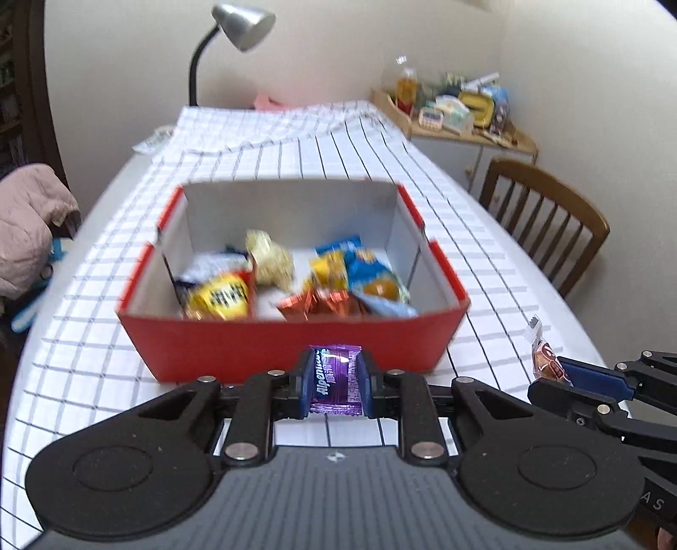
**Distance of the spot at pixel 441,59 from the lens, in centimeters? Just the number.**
96.8

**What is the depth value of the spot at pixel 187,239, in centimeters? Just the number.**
37.1

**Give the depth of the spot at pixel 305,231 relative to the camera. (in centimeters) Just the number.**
41.2

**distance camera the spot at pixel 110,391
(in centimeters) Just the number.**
24.7

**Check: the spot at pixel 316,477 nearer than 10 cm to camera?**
yes

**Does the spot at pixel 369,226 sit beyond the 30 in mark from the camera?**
no

